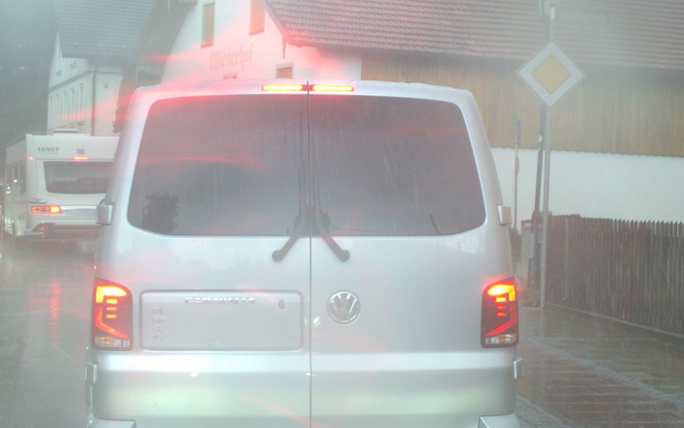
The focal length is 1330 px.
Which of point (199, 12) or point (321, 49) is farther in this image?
point (199, 12)

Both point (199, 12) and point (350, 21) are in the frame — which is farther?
point (199, 12)

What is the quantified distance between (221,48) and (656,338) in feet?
91.4

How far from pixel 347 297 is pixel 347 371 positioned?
291 millimetres

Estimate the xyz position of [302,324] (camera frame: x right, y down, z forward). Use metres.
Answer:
(-0.15, 0.43, 5.16)

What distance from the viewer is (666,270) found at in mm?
12474

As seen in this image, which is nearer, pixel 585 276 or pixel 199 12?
pixel 585 276

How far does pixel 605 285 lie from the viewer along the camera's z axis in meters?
14.4

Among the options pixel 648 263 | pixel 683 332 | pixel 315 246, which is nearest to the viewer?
pixel 315 246

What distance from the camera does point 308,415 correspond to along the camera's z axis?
5243 millimetres

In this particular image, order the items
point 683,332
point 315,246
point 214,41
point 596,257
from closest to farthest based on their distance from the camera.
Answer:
point 315,246, point 683,332, point 596,257, point 214,41

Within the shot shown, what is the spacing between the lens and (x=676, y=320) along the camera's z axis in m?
12.3

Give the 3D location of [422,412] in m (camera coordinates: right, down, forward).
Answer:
(0.32, 0.78, 5.31)

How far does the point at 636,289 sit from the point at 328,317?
8.57 metres

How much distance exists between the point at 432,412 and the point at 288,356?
2.00 feet

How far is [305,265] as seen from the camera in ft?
17.3

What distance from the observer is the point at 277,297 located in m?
5.25

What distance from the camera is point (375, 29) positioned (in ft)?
107

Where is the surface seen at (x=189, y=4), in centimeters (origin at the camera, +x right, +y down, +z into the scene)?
(-465, -634, 4041)

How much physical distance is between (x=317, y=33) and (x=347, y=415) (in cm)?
2681

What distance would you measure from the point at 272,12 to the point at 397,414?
102ft

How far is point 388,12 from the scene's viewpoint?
33.6 metres

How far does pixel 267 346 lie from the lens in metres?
5.25
